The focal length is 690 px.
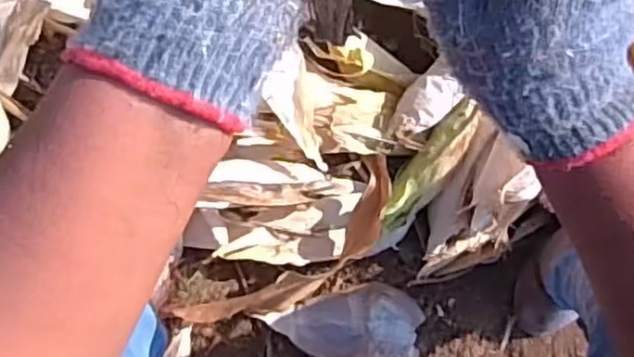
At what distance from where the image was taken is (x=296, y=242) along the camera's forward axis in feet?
2.529

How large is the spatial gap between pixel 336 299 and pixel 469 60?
21.69 inches

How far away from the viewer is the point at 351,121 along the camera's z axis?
2.414 ft

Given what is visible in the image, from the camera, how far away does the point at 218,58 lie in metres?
0.238

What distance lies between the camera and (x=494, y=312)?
784 mm

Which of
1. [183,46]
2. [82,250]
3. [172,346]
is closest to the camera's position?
[183,46]

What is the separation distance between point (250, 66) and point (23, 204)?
0.296ft

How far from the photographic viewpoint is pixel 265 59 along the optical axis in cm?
25.2

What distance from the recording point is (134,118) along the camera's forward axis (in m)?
0.236

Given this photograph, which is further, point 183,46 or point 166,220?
point 166,220

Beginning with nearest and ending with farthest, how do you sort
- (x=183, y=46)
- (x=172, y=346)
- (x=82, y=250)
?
1. (x=183, y=46)
2. (x=82, y=250)
3. (x=172, y=346)

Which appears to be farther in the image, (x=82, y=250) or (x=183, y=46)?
(x=82, y=250)

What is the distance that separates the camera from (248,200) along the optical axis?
0.701 m

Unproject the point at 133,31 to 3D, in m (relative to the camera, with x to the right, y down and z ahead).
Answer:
(-0.059, -0.048, 0.226)

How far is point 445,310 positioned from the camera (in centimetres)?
78.3

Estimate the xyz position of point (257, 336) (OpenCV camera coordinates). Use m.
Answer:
(-0.063, 0.171, 0.775)

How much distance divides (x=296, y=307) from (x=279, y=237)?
3.27 inches

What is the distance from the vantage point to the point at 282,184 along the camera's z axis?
2.382ft

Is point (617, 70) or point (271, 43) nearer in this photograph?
point (271, 43)

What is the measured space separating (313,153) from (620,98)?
1.441 ft

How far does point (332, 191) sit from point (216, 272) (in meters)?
0.157

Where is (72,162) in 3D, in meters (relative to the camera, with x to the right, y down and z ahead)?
(-0.081, -0.006, 0.238)

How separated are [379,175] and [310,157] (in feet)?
0.281
